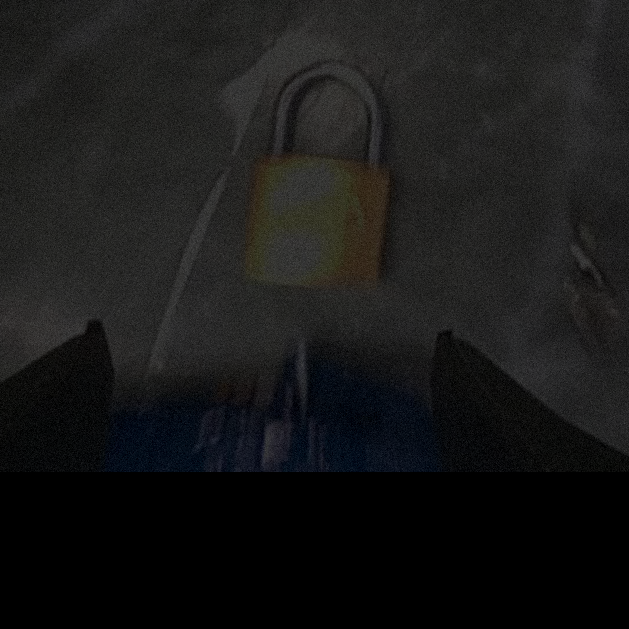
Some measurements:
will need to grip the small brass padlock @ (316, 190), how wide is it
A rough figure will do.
38 millimetres
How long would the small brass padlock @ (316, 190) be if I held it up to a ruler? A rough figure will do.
around 62 millimetres
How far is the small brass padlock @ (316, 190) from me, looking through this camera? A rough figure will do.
The camera is 244 millimetres from the small brass padlock @ (316, 190).
